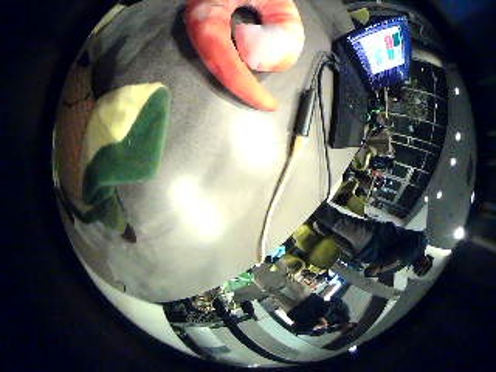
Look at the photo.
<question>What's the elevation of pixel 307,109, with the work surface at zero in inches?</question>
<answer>0.7</answer>
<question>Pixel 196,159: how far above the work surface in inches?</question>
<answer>0.0</answer>
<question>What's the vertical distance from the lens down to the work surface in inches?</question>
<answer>4.2</answer>
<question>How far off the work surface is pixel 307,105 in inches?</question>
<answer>0.6</answer>
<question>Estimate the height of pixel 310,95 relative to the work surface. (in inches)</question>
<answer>0.7</answer>
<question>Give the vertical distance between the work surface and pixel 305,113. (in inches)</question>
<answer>0.6</answer>
